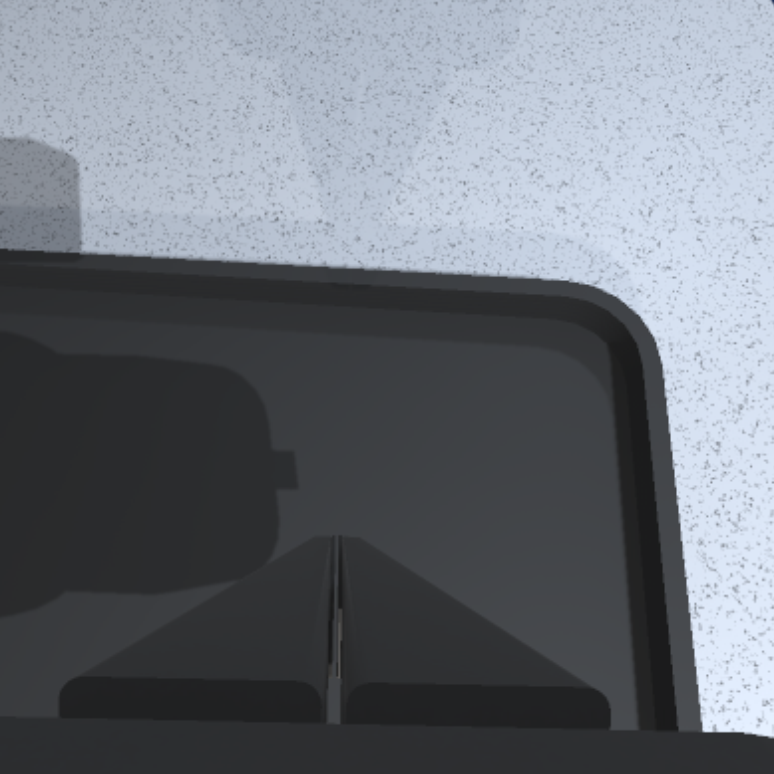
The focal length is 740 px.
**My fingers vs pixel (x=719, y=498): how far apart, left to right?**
12.5 centimetres right

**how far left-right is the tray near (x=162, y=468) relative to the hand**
6.0 centimetres left

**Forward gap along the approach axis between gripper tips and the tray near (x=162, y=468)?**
~9.8 centimetres

